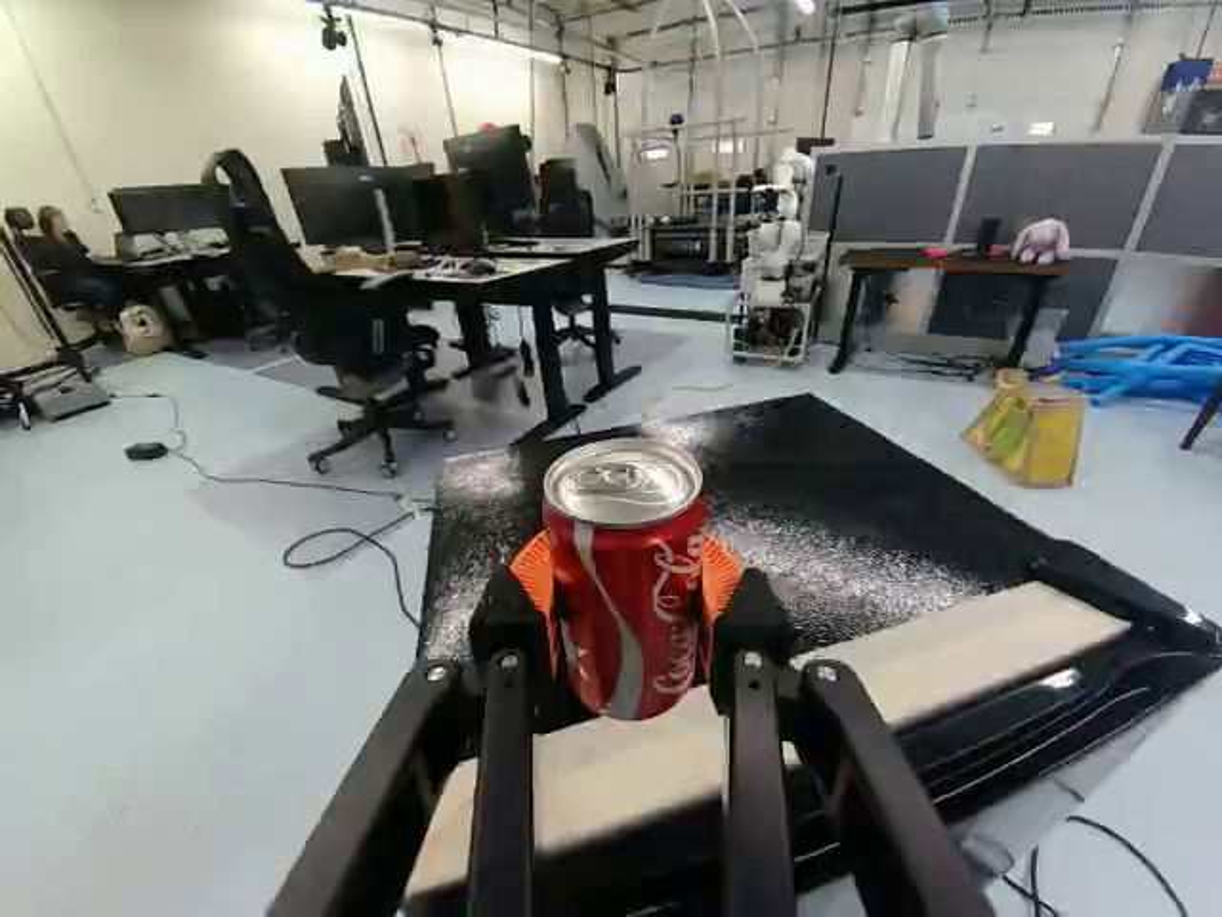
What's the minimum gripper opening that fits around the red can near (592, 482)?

About 5.1 centimetres.

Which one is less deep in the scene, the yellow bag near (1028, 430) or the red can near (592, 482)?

The red can.

